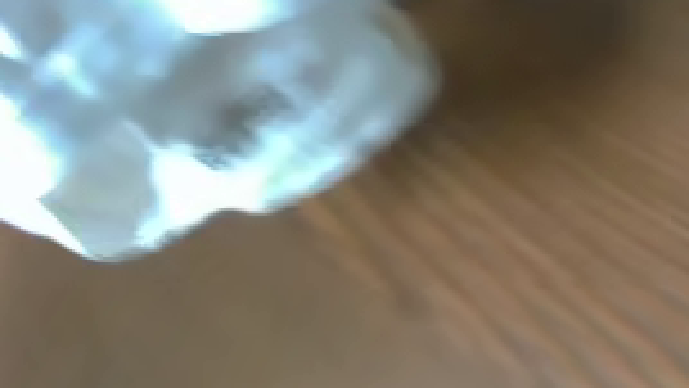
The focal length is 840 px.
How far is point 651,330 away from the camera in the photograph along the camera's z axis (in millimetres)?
289

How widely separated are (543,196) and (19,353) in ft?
0.997

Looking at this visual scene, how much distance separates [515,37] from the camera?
372mm

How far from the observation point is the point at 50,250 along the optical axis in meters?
0.493

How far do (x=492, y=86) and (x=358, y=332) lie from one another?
0.405 feet

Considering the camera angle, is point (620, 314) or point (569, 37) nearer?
point (620, 314)

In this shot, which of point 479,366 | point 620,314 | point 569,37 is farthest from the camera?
point 569,37

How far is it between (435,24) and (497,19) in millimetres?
32

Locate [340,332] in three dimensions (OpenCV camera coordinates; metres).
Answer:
(-0.001, 0.060, 0.364)

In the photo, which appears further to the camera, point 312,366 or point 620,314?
point 312,366

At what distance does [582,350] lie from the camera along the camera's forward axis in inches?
11.82

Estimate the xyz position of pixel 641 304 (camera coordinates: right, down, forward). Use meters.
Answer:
(0.110, 0.041, 0.295)

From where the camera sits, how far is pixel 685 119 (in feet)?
1.025

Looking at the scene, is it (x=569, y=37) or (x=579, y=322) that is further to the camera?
(x=569, y=37)

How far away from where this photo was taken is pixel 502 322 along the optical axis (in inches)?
12.72

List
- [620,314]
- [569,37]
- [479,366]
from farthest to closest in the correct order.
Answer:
[569,37] > [479,366] > [620,314]

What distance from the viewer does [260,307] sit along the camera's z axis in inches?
15.50

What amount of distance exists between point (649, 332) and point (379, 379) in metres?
0.114

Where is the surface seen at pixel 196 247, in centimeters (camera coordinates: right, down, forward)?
(-7.2, 2.8, 43.1)

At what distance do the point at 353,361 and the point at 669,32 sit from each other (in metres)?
0.190

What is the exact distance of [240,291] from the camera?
0.404 meters

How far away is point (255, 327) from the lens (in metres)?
0.391

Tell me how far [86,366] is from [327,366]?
14.8 cm
